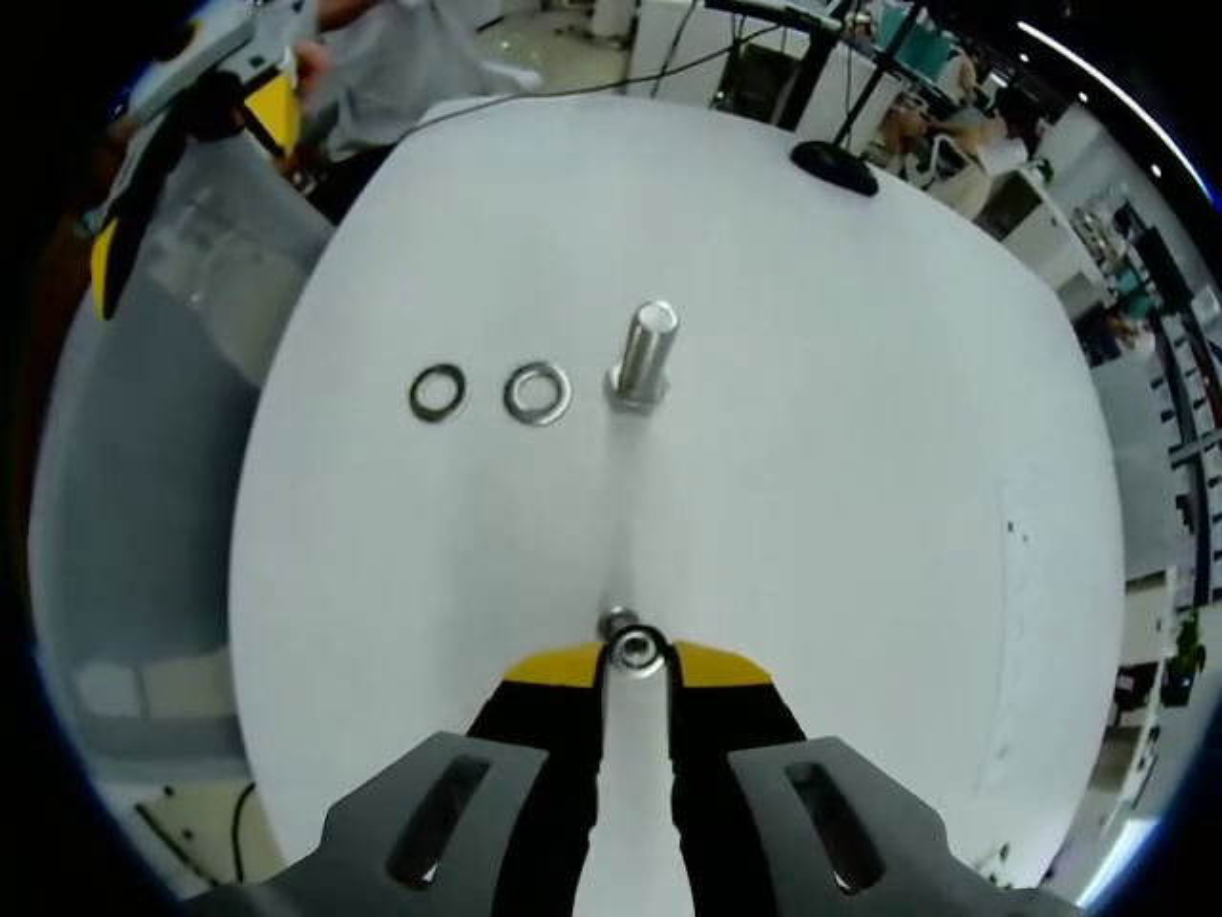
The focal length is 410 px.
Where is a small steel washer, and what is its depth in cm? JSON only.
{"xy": [537, 371], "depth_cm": 21.0}
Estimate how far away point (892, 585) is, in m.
0.202
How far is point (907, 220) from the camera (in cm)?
32.2
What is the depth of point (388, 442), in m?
0.191
